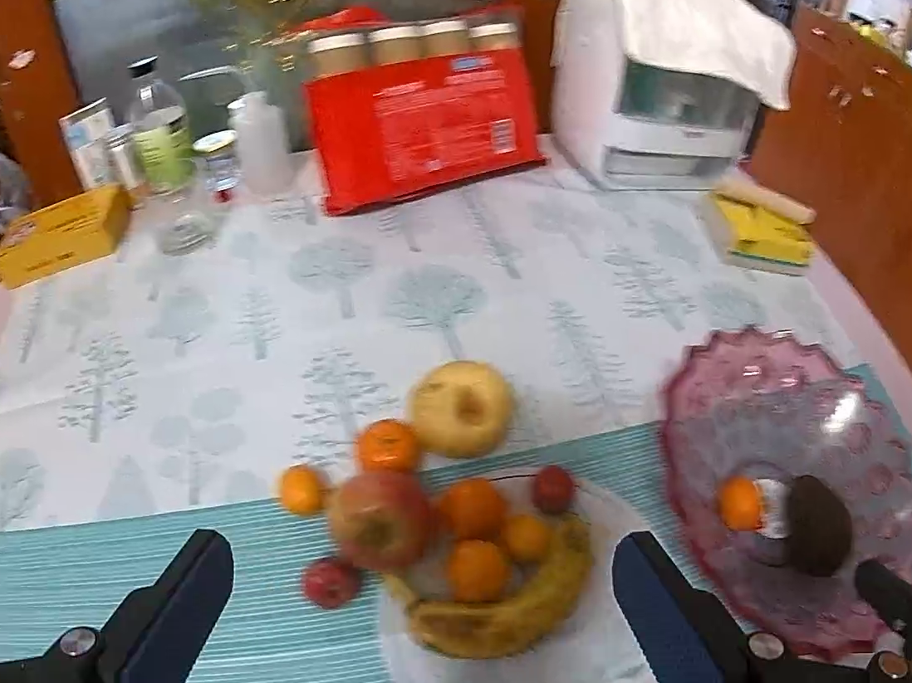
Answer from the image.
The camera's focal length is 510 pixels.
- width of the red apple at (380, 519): 60mm
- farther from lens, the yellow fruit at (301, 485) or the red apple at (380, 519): the yellow fruit
